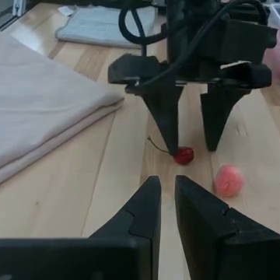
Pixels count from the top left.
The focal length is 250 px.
What direction, left or right, puts the gripper in line with the small dark red cherry at (183,156)?
Answer: right
Along the gripper's forward direction, how far do the fingertips have left to the small dark red cherry at (183,156)? In inches, please. Leave out the unit.
Answer: 6.1
